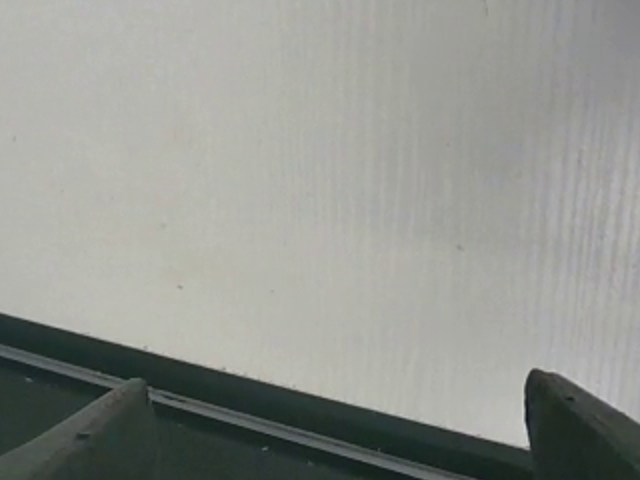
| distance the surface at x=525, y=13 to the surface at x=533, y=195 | 5.8 cm. |
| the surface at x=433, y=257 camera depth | 28.8 cm. |
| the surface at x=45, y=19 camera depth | 32.8 cm. |
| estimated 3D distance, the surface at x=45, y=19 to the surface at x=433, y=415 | 22.6 cm. |
